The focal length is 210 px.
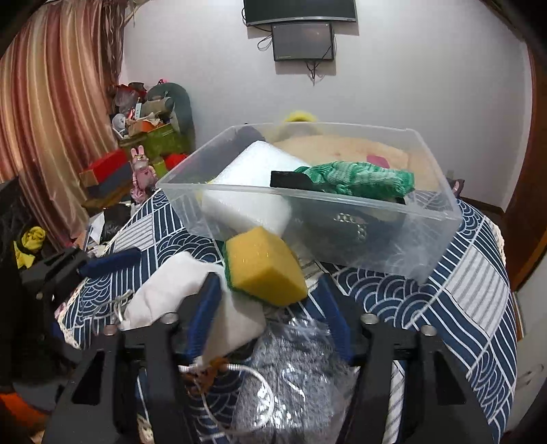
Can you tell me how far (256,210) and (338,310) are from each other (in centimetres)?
9.7

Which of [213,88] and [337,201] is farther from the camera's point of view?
[213,88]

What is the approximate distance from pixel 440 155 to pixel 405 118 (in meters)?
0.426

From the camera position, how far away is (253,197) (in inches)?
5.81

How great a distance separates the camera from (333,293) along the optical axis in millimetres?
93

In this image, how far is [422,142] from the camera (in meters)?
0.159

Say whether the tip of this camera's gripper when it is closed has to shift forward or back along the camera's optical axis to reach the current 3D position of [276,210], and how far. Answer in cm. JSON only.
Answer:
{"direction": "forward", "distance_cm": 1.9}

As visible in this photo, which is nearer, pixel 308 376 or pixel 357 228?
pixel 308 376

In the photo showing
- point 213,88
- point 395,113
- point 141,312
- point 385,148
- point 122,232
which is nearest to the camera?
point 141,312

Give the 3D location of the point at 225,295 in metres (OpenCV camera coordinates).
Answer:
(-0.025, 0.041, 0.121)

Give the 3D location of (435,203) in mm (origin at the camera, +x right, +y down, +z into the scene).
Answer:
(130, -18, 125)

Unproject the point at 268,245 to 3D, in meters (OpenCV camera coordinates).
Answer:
(0.000, 0.010, 0.114)

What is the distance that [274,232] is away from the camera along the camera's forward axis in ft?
0.552

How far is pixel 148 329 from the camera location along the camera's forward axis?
0.211ft

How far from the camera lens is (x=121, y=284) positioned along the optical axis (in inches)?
7.73

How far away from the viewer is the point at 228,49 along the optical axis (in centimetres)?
111.6

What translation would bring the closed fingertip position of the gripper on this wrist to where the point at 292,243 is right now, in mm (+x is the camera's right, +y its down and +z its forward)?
(19, -23, 42)

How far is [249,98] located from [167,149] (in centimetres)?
73.1

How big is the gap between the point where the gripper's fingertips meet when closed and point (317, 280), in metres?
0.052

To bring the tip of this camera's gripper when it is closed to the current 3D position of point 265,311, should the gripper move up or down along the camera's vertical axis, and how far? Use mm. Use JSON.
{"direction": "down", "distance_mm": 27}

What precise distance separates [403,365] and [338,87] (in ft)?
4.953

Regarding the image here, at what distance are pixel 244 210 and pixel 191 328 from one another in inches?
4.17

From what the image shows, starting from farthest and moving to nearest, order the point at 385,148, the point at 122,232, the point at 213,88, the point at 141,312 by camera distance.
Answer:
the point at 213,88 → the point at 122,232 → the point at 385,148 → the point at 141,312

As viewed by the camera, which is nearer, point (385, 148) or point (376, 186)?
point (376, 186)

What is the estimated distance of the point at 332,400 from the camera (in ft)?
0.296

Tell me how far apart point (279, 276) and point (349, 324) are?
0.049 m

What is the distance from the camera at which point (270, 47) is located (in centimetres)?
105.7
